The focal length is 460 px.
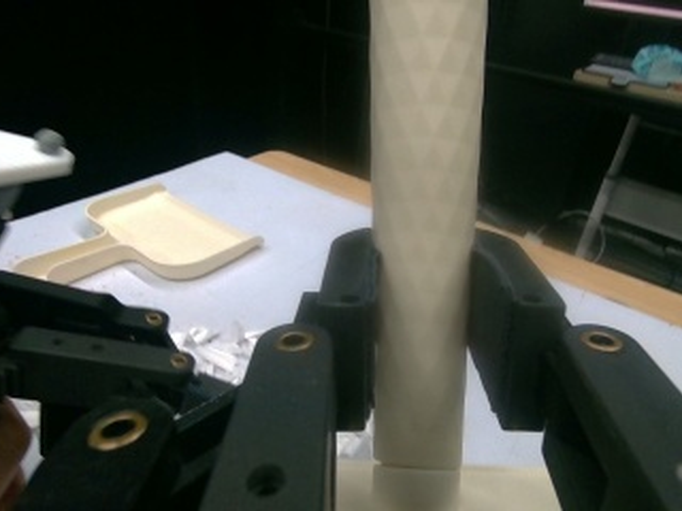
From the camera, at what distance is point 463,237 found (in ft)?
0.290

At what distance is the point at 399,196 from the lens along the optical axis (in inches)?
3.43

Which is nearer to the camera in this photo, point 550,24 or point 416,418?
point 416,418

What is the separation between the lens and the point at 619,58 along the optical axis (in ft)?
4.040

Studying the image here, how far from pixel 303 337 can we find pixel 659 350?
414mm

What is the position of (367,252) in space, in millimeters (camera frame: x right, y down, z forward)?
(6, -1, 93)

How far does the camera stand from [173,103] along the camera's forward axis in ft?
4.012

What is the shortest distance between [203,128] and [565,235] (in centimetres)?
132.1

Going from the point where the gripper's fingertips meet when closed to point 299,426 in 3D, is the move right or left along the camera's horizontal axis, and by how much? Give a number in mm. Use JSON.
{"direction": "left", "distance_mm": 24}

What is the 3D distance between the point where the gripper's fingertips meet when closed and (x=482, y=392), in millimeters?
253

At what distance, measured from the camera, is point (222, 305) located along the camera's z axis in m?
0.401

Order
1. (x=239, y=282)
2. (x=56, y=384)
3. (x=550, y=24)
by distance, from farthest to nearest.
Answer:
1. (x=550, y=24)
2. (x=239, y=282)
3. (x=56, y=384)

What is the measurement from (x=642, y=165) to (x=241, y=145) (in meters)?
1.291

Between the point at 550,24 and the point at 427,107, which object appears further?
the point at 550,24

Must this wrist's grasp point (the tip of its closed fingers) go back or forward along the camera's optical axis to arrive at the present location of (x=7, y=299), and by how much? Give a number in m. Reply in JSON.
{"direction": "forward", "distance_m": 0.039}

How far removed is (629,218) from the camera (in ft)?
4.938

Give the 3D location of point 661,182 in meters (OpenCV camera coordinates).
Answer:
(1.039, -0.239, 1.405)

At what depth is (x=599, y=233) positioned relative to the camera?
1580 millimetres

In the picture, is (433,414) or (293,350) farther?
(433,414)

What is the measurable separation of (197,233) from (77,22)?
76.2 centimetres

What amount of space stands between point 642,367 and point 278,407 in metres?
0.051

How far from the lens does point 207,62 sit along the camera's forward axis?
1.264m

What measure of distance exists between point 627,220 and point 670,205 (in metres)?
0.137

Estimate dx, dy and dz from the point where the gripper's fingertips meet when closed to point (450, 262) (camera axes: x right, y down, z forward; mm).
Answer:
(2, -5, -23)

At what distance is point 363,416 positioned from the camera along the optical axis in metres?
0.079

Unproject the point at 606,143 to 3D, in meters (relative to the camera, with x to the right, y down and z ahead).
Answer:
(0.903, -0.381, 1.494)

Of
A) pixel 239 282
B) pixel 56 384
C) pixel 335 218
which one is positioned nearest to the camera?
pixel 56 384
